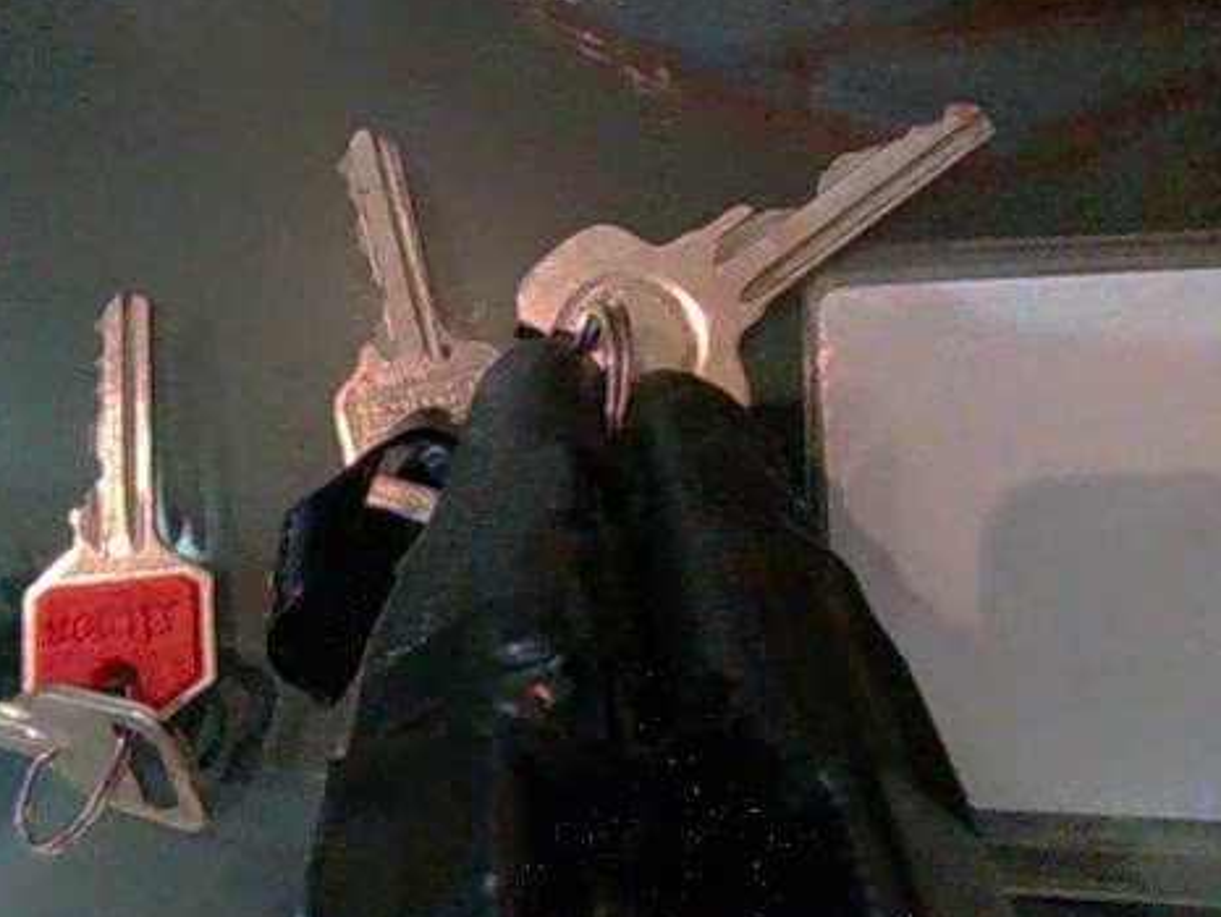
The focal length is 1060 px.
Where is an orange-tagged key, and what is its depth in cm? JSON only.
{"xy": [121, 614], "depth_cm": 11.7}
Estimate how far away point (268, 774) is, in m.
0.120
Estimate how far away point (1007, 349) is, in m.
0.106
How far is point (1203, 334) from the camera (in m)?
0.102
